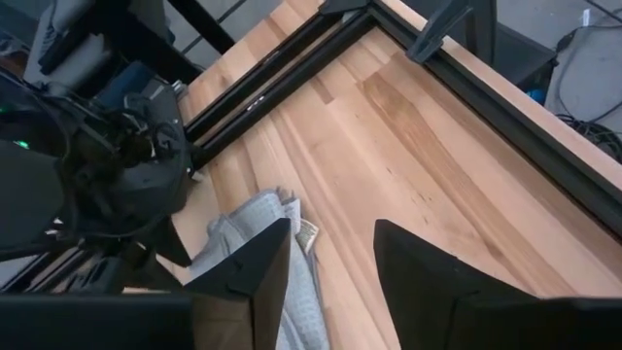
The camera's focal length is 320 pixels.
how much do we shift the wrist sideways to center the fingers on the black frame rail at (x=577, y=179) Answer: Right 18.6 centimeters
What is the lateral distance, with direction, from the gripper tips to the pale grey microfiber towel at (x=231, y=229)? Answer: Left 9.4 centimeters
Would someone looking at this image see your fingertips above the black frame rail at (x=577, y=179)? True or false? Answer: False
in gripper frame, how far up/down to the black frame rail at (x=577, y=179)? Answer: Down 2.6 centimeters
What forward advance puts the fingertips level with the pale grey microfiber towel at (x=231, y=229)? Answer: 20.9 centimeters
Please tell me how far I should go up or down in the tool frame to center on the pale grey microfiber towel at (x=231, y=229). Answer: Down 11.9 centimeters
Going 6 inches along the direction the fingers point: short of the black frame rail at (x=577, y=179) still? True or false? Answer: False
